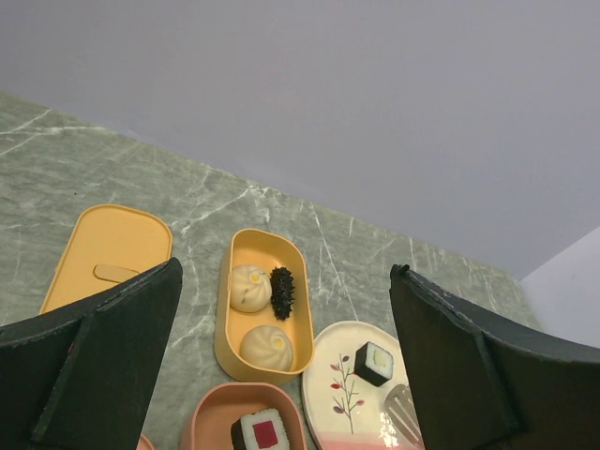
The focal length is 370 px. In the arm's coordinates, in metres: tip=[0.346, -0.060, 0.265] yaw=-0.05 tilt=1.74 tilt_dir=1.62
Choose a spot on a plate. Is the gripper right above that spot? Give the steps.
Plate: pixel (361, 426)
Where the gripper would land: below the image
Gap right in the image: about 0.219 m
Gap up in the image: about 0.070 m
Image right, in the arm's axes = (cos(yaw), sin(yaw)) = (cos(-0.05), sin(-0.05)) = (0.999, -0.050)
Image up, in the arm's axes = (-sin(yaw), cos(yaw)) = (0.050, 0.999)
Move = gap right * image right + gap up * image up = 0.219 * (0.999, -0.050) + 0.070 * (0.050, 0.999) = (0.222, 0.059) m
Target = tip + move = (0.346, -0.060) + (0.222, 0.059) = (0.568, -0.001) m
Length of the move = sqrt(0.222^2 + 0.059^2) = 0.230 m
Lined up (within 0.02 m)? 0.230 >= 0.02, so no
